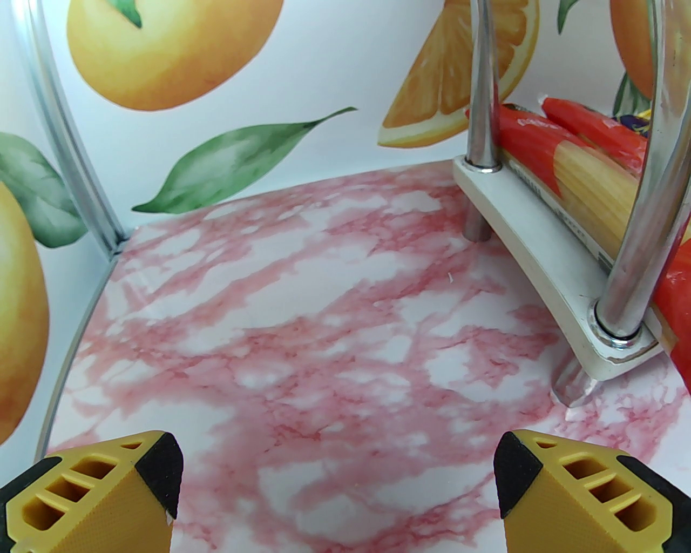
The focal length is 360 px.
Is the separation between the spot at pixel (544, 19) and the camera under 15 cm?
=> nope
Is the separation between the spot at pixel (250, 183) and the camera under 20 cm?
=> nope
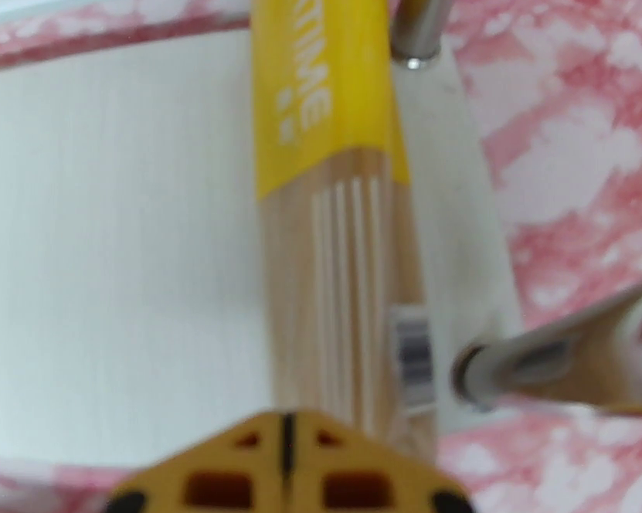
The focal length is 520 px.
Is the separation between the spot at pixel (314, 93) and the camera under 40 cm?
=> yep
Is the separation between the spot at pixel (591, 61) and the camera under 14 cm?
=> nope
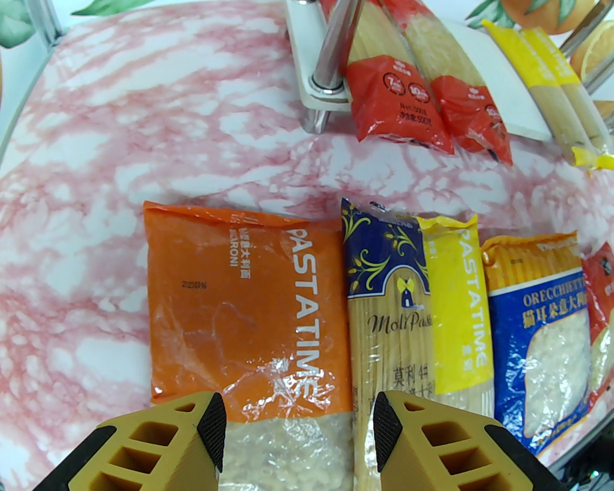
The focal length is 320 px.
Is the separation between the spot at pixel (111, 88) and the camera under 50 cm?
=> yep
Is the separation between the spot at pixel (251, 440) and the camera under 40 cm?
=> yep
